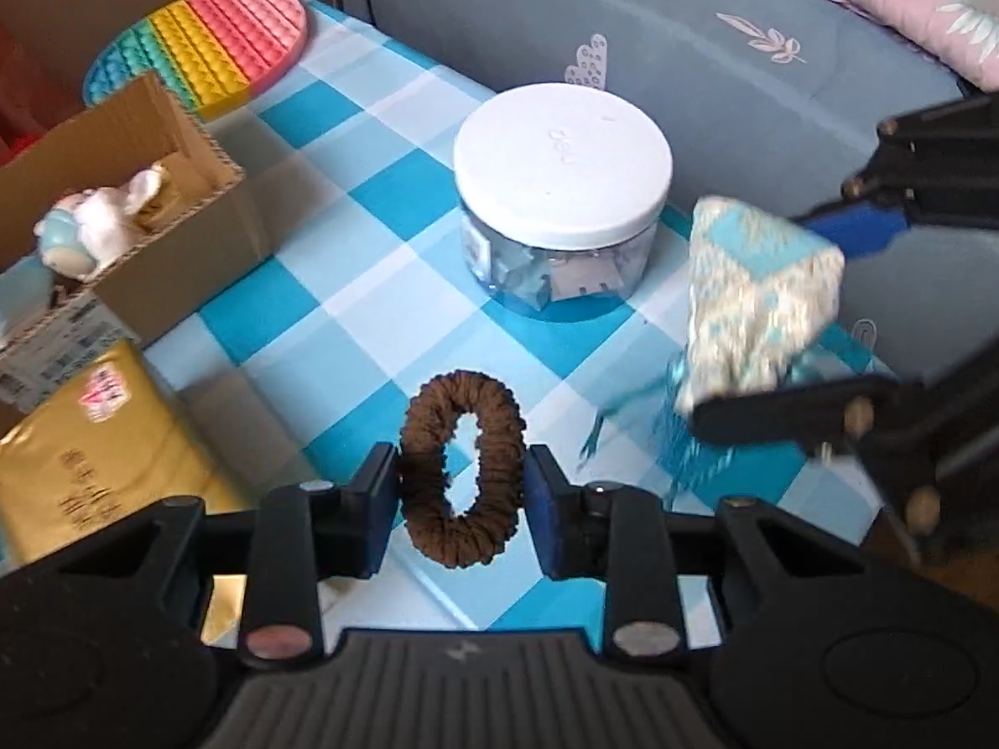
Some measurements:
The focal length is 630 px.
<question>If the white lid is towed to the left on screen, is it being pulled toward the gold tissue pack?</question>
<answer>yes</answer>
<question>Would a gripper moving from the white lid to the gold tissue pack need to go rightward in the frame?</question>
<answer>no</answer>
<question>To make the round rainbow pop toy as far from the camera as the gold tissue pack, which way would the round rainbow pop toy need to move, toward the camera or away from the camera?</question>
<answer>toward the camera</answer>
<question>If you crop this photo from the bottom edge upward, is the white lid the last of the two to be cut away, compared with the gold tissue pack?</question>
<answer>yes</answer>
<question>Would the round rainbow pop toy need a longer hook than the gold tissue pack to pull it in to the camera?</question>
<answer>yes</answer>
